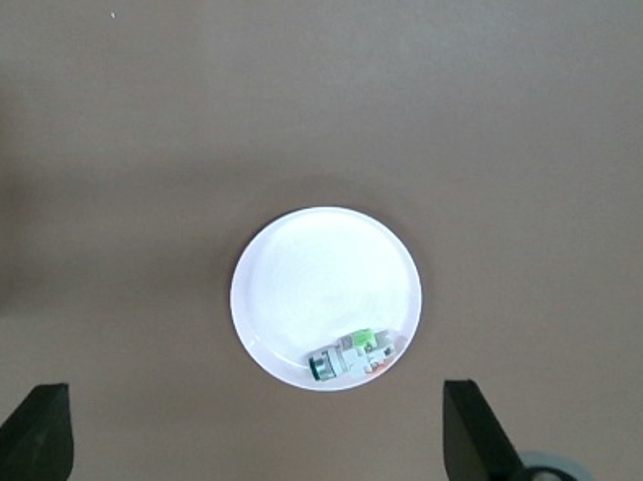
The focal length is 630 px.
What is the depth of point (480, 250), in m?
0.618
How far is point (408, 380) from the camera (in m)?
0.636
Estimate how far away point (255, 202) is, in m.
0.616
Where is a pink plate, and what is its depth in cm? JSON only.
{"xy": [327, 295], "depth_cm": 61.9}
